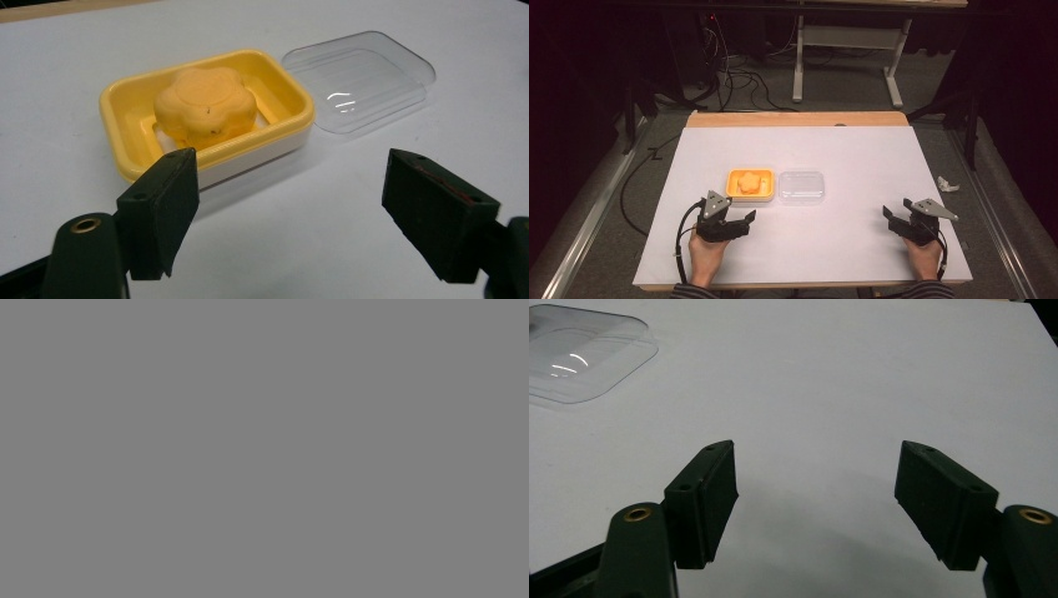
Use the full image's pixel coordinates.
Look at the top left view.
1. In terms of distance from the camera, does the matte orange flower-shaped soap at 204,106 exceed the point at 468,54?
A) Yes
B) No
B)
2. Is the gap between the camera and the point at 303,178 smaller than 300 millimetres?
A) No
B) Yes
B)
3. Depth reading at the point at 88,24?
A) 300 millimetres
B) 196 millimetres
A)
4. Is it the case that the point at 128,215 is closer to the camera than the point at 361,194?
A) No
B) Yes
B)
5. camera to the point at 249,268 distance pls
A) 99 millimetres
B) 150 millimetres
B)
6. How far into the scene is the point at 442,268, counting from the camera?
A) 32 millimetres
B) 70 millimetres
B)
